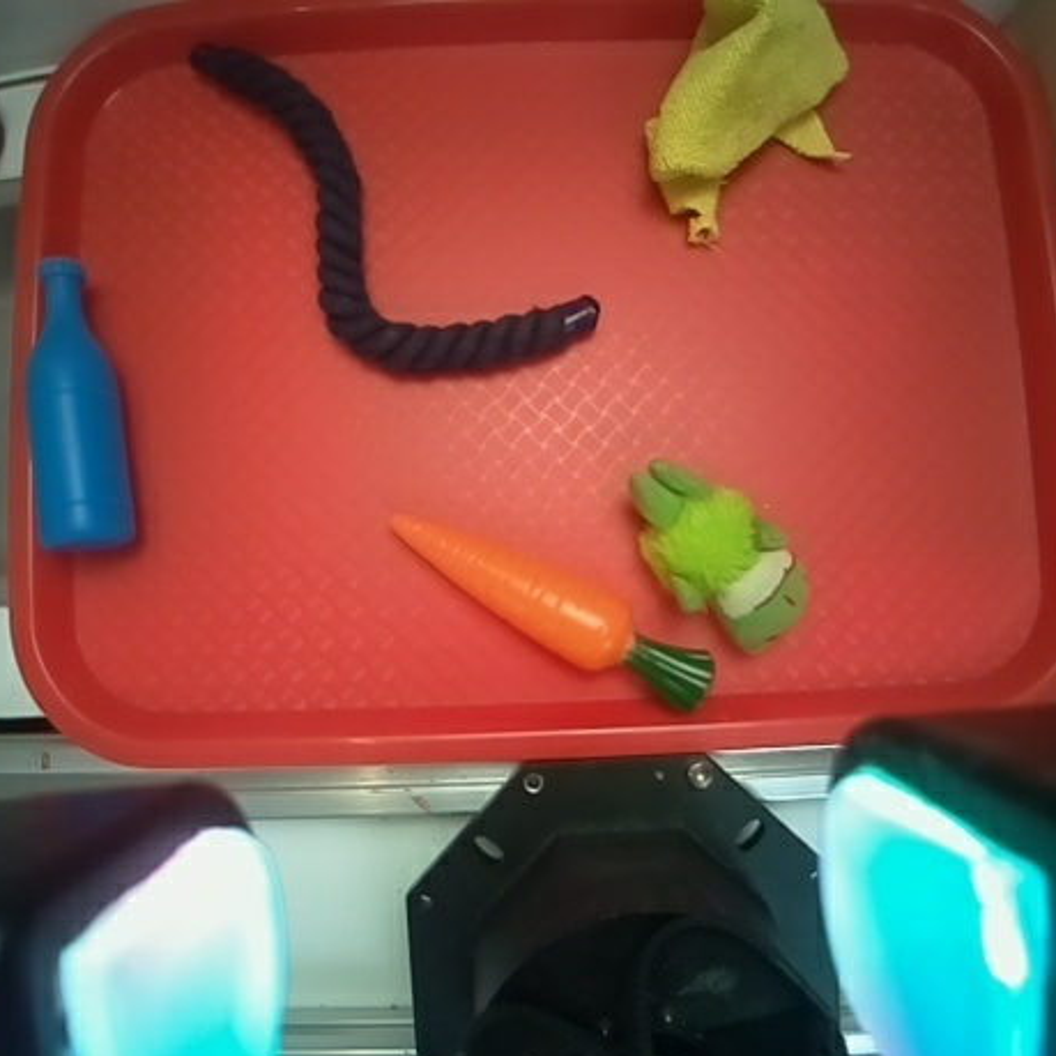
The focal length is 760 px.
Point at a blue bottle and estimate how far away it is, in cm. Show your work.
Pixel: (77, 415)
Opposite edges: (28, 408), (120, 400)
Size in pixels = sqrt((120 - 28)**2 + (408 - 400)**2) = 92 px
True size ~ 3.1 cm
Depth = focal length * true size / size in pixels = 760 * 3.1 / 92 = 25.6 cm
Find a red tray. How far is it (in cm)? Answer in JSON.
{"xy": [896, 691], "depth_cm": 28.8}
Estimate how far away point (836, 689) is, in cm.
29.0
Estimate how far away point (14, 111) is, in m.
0.303
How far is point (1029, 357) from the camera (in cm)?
29.6
